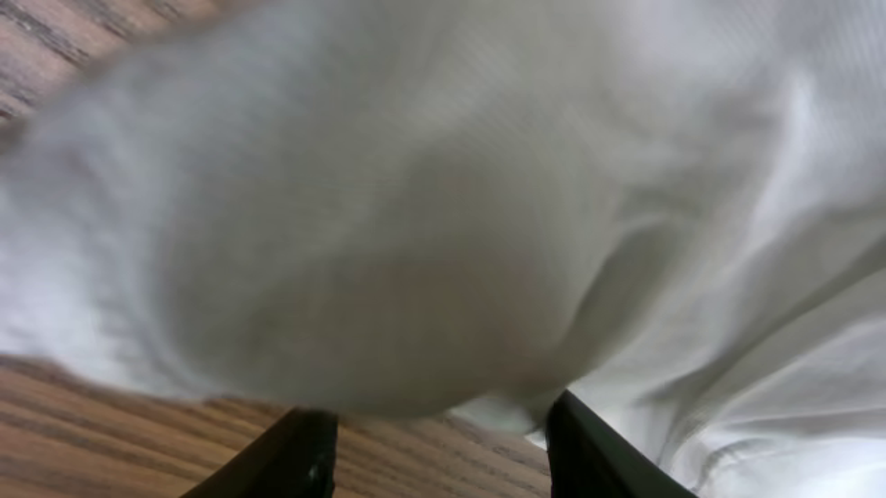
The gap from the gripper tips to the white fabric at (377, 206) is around 48 mm.
